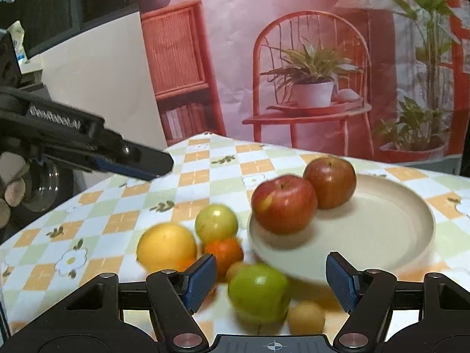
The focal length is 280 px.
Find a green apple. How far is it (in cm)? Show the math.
Position in the image: (259, 292)
Endpoints: (227, 295), (291, 298)
Size in the image = sqrt((291 - 227)^2 + (298 - 295)^2) = 64 px
True size ≈ 4.8 cm
Distance from the camera = focal length * true size / size in the image = 280 * 4.8 / 64 = 21.0 cm
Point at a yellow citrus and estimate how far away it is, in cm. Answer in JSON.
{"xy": [166, 247], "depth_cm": 23.8}
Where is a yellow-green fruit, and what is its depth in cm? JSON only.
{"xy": [216, 220], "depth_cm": 28.0}
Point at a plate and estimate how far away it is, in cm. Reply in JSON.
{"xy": [378, 229], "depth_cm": 28.4}
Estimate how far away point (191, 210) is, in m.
0.377
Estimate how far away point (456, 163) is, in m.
1.087
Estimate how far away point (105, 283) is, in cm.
7.8
